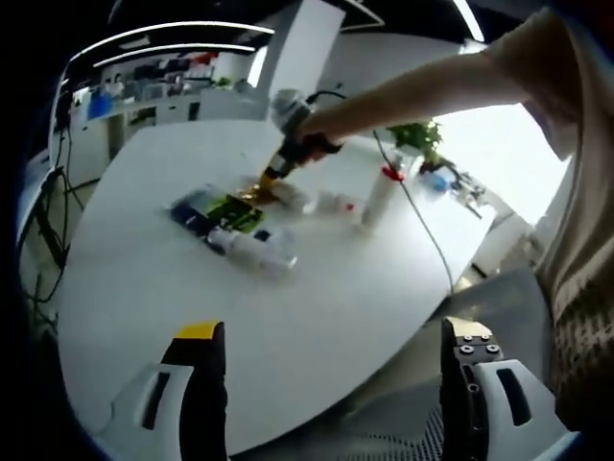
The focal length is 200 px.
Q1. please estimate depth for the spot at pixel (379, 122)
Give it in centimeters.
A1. 26 centimeters.

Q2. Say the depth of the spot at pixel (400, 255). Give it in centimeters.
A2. 36 centimeters.

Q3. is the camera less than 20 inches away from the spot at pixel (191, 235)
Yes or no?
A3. Yes.

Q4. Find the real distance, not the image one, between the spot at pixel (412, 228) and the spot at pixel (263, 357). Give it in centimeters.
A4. 43 centimeters.

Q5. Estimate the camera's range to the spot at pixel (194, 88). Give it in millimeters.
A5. 2829 millimeters.

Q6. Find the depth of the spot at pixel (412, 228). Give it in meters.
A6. 0.47 meters.

